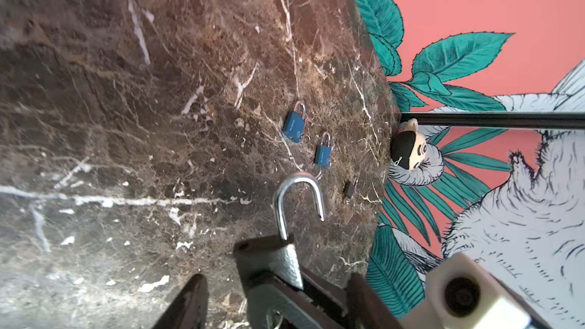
Would the padlock near (270, 257) take up less of the picture if it were relocated to the blue padlocks near (294, 126)'s position?
A: yes B: no

A

Starting at the camera, which would the arm touch after the longer straight move, the padlock near (270, 257) or the blue padlocks near (294, 126)?
A: the blue padlocks B: the padlock

A

